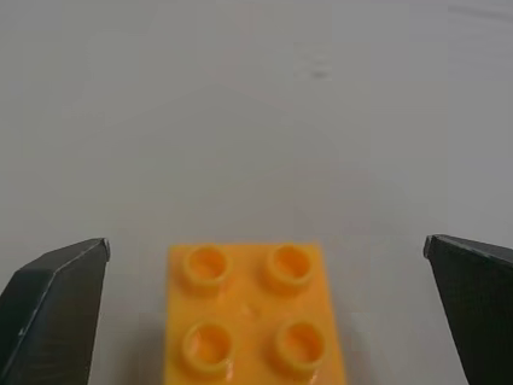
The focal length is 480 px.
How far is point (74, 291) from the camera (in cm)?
7.7
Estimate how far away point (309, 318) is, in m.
0.091
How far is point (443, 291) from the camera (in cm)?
9.1
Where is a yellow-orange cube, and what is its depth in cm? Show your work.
Position in the image: (255, 367)
Opposite edges: (166, 346), (339, 344)
Size in the image = √((339 − 166)² + (346 − 344)²) = 173 px
Physical size ≈ 3.2 cm
Distance from the camera = focal length × physical size ÷ size in the image = 480 × 3.2 ÷ 173 = 8.9 cm
